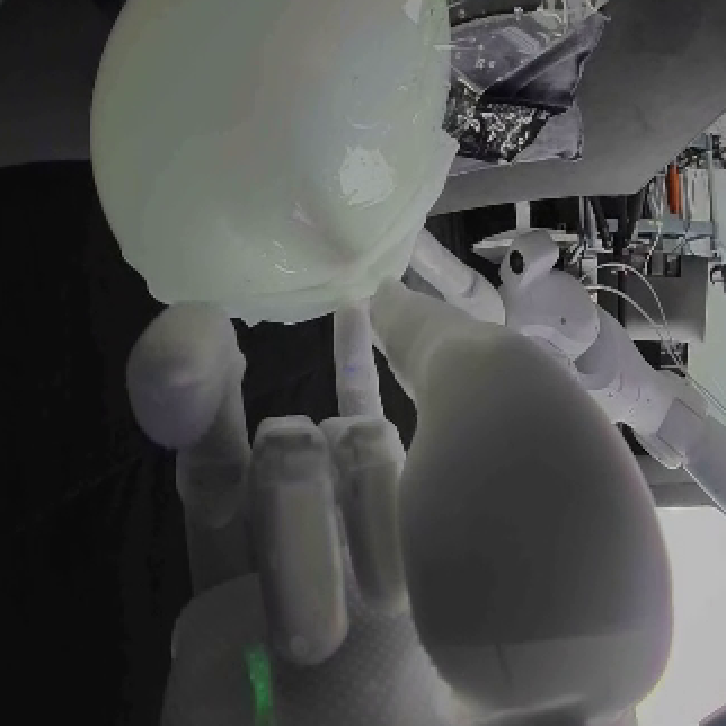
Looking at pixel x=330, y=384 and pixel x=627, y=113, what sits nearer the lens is pixel x=627, y=113.
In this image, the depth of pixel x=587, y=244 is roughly 107.9 cm.
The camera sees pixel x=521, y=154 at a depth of 34.9 cm.
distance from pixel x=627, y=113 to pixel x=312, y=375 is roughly 95.4 cm
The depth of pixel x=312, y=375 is 101.1 cm.
